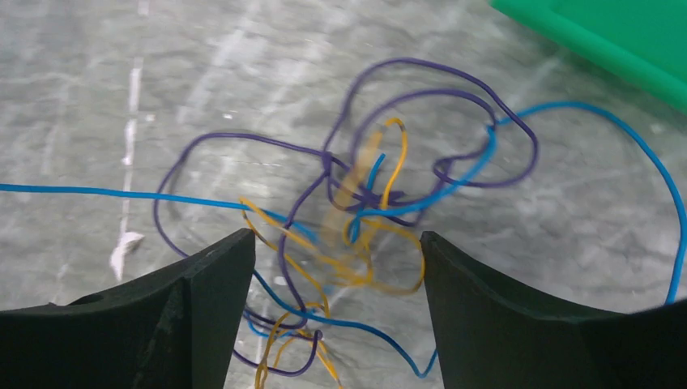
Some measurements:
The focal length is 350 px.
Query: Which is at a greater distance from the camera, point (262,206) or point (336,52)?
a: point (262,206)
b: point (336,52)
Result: a: point (262,206)
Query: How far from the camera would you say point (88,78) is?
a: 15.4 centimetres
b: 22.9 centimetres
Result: a: 15.4 centimetres
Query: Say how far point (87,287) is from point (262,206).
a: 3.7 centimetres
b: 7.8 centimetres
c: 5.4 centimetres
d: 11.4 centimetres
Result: d: 11.4 centimetres
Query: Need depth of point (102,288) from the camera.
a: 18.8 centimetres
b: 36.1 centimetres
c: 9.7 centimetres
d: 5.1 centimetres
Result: a: 18.8 centimetres
